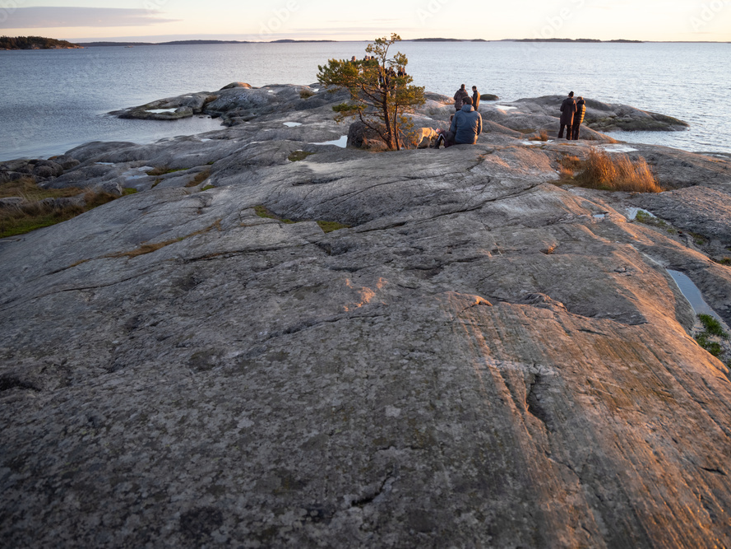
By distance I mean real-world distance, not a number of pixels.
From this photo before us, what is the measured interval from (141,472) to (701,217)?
12.4 m

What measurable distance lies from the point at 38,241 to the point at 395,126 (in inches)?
555

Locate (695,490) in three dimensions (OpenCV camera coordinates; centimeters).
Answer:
(274, 178, 333)

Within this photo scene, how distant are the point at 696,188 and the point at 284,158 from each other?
14.5 m

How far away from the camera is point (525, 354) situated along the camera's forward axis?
4.85 meters

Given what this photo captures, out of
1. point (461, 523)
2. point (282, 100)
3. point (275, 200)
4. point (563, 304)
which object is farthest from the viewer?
point (282, 100)

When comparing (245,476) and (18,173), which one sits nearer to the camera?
(245,476)

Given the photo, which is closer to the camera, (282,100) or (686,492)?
(686,492)

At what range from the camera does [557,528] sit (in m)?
3.06

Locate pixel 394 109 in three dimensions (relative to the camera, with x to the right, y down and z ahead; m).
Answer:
(1.35, -7.56, 18.96)

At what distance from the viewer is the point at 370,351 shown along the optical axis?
493 cm

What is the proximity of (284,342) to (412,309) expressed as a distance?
5.80 ft

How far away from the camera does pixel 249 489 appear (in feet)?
11.3

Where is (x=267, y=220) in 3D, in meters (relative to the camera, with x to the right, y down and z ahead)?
(-2.41, -1.35, 10.34)

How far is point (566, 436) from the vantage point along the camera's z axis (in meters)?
3.80

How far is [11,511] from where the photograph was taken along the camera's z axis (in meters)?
3.44

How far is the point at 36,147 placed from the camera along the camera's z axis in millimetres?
38182

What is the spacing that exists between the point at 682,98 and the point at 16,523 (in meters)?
83.8

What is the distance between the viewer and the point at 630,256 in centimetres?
757

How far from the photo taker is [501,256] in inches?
294

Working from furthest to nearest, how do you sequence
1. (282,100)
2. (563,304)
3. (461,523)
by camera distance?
(282,100)
(563,304)
(461,523)

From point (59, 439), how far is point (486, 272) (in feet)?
19.5

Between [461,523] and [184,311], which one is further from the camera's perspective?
[184,311]
